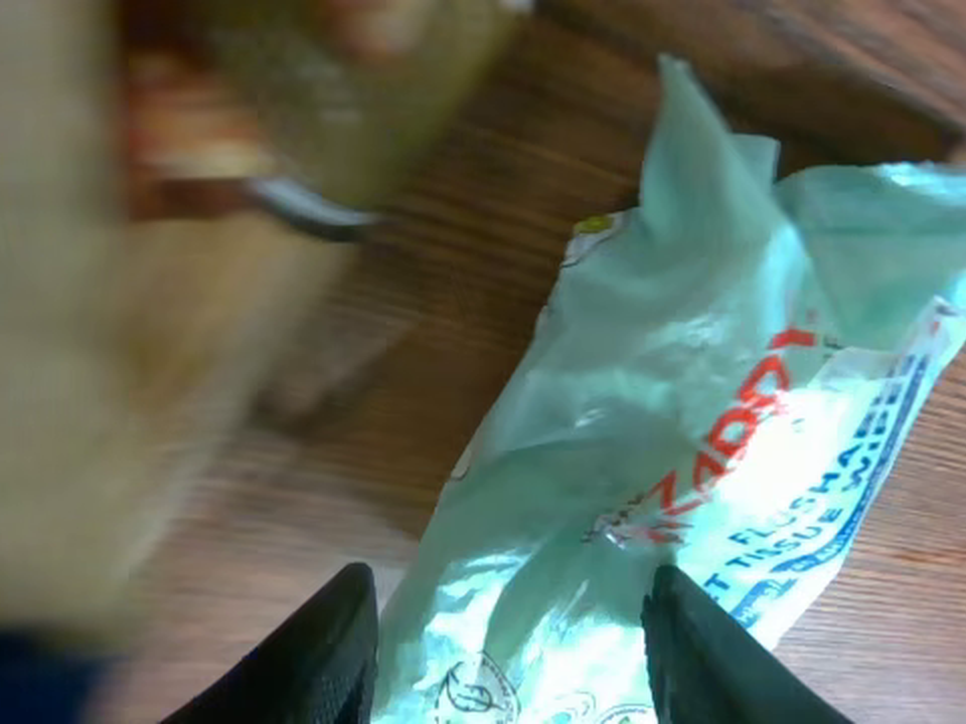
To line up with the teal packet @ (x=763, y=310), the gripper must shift right.
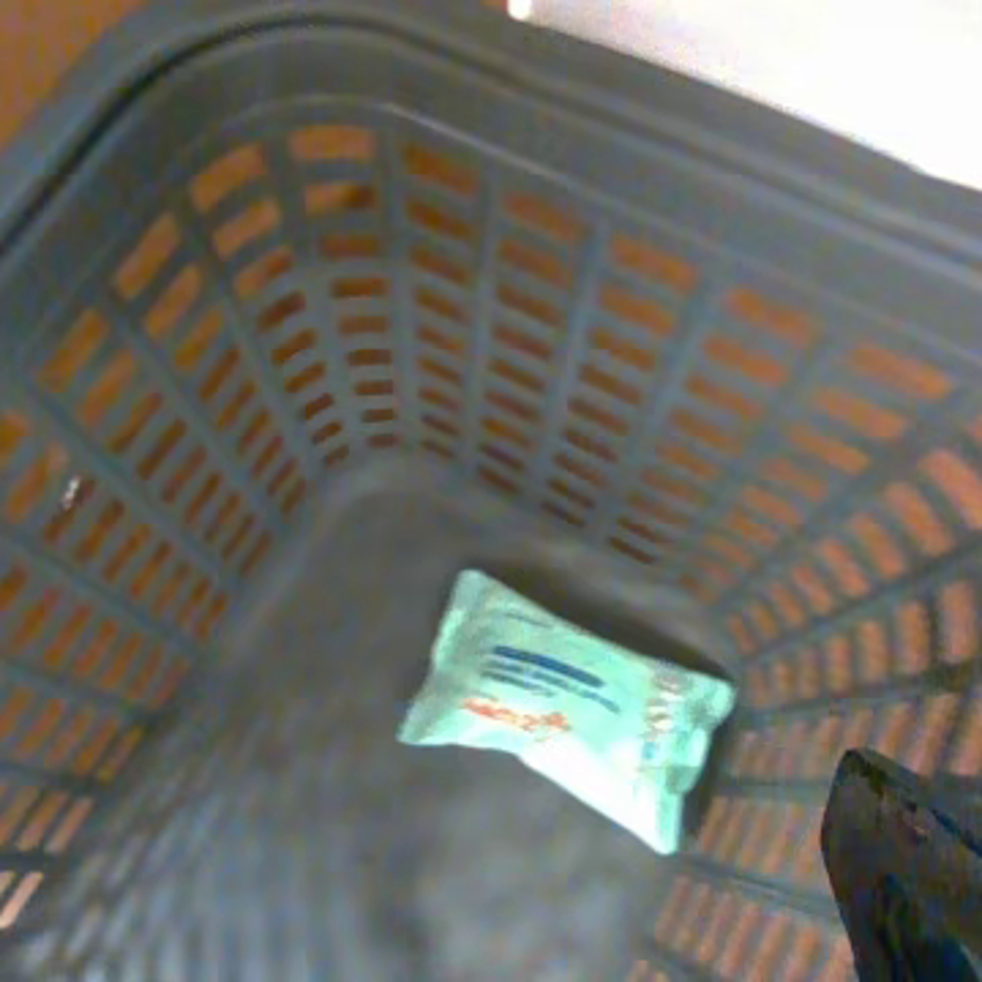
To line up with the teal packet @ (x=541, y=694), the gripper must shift right.
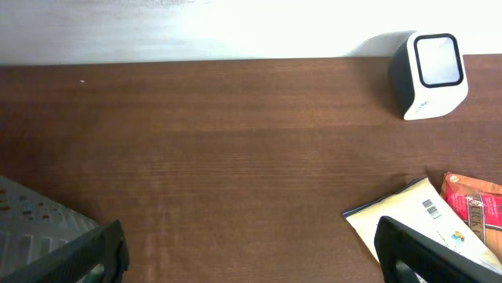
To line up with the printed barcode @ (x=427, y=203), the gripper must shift right.
